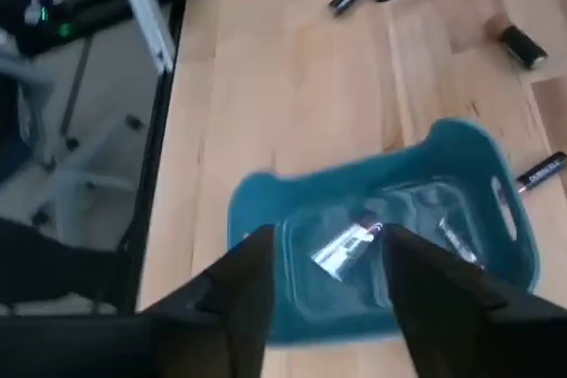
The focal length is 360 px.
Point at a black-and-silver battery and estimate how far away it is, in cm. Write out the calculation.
Pixel: (525, 49)
Opposite edges: (502, 31), (539, 63)
Apparent span = √((539 − 502)² + (63 − 31)²) = 49 px
Actual span ≈ 3.5 cm
Distance from the camera = focal length × actual span ÷ apparent span = 360 × 3.5 ÷ 49 = 25.7 cm
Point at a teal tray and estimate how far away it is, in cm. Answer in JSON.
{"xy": [443, 178], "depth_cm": 23.0}
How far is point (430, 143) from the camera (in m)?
0.213
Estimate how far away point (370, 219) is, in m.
0.244
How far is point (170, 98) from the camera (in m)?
0.385
